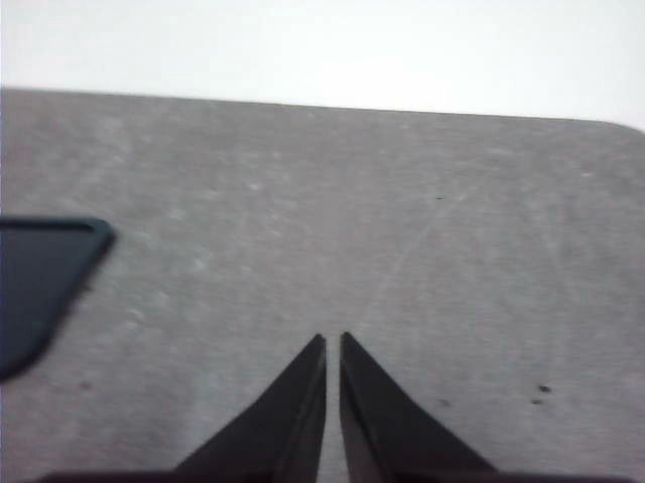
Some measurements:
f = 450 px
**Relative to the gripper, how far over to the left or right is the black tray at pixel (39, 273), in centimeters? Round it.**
20 centimeters to the left, roughly.

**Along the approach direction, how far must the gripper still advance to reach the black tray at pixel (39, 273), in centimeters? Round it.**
19 centimeters along the approach axis.

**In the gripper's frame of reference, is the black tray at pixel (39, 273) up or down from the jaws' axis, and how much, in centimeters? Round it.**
Go 7 centimeters down.

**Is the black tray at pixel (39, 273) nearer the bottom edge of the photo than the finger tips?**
No.

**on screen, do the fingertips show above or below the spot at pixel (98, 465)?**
In the frame, the fingertips are above the spot at pixel (98, 465).

